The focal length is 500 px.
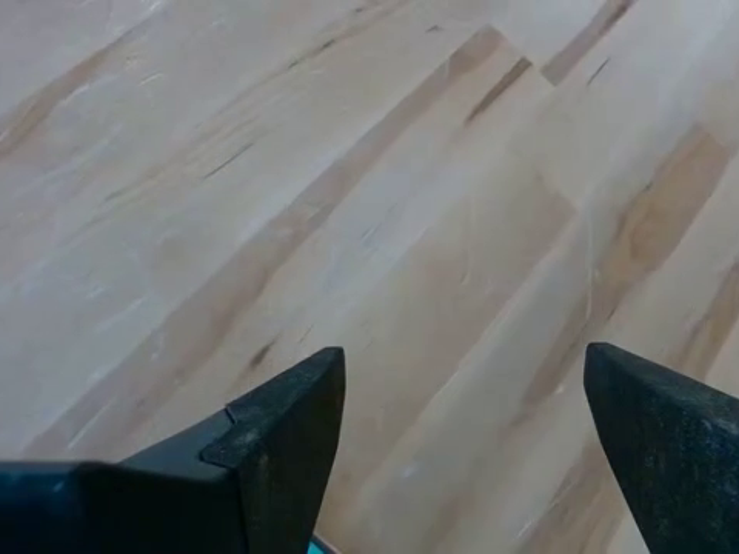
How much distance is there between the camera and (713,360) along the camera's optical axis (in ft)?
0.682

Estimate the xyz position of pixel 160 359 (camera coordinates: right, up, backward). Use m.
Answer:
(-0.069, -0.027, -0.171)

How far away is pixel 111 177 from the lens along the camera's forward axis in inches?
7.12

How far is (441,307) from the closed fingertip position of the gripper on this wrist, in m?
0.084

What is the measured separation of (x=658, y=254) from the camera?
214mm

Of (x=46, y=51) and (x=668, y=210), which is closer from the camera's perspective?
(x=46, y=51)

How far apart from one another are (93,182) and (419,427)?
0.468ft

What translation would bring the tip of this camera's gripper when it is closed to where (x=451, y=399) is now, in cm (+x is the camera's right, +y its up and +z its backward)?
(1.1, -2.6, -7.6)

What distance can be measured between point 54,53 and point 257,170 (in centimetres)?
8.1

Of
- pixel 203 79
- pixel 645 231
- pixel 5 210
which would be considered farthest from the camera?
pixel 645 231

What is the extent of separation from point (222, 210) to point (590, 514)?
18.0cm

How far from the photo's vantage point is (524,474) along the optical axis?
18.3 cm

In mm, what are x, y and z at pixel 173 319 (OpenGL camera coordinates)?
(-66, -14, -174)

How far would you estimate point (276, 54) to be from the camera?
202 millimetres

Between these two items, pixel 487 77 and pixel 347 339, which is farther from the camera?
pixel 487 77

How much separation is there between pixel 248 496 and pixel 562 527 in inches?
6.37

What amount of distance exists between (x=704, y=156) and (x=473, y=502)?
0.650 ft

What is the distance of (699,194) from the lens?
0.226 m

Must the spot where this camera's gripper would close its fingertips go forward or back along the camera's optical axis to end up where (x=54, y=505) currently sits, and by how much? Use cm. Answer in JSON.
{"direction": "back", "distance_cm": 7.1}

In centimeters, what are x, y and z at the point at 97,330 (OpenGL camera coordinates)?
(-8.8, -1.7, -17.0)

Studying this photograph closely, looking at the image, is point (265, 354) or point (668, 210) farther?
point (668, 210)

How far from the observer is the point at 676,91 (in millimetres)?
237

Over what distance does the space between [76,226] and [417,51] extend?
5.87 inches

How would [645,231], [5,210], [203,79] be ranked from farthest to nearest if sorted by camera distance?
[645,231]
[203,79]
[5,210]

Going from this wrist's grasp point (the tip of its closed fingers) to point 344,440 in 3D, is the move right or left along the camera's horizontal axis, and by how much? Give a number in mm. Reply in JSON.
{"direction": "left", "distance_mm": 28}

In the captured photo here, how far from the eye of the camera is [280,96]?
0.198 m

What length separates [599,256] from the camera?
209 mm
